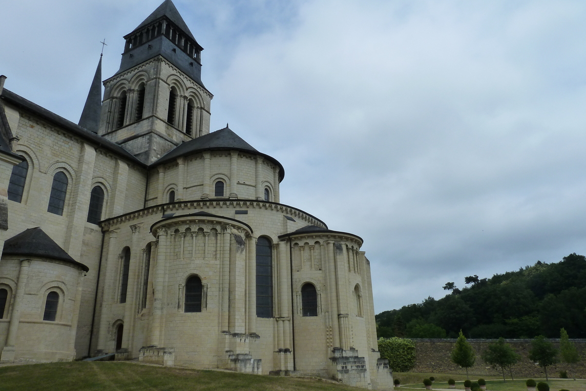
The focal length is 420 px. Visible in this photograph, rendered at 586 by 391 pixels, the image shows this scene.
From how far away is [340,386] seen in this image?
1758cm

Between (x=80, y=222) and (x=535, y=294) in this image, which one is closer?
(x=80, y=222)

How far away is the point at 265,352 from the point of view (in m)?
20.1

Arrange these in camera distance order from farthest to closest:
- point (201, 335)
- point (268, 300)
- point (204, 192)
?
1. point (204, 192)
2. point (268, 300)
3. point (201, 335)

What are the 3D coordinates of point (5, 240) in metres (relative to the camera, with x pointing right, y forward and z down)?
(-13.32, 19.60, 2.08)

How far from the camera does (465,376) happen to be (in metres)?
34.9

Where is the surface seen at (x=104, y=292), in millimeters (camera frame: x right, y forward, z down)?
(-9987, 22430, 5126)

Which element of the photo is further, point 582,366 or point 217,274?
point 582,366

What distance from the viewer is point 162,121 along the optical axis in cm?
3338

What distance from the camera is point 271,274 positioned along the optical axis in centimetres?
2188

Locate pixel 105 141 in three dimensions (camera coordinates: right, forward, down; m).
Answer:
(-11.86, 26.82, -3.42)

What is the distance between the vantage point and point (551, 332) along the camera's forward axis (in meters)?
49.8

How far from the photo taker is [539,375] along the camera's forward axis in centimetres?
3517

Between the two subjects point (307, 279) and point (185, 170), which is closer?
point (307, 279)

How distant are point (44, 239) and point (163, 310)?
6883 millimetres

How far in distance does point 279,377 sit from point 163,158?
1774 centimetres

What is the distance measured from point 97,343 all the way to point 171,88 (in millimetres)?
22309

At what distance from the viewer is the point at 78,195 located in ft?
76.7

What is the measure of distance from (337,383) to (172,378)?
296 inches

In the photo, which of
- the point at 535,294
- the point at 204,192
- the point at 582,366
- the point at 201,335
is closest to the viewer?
the point at 201,335

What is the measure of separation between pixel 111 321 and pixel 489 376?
1232 inches

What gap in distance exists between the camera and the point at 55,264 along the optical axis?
1920 centimetres

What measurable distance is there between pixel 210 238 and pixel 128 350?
21.8 ft
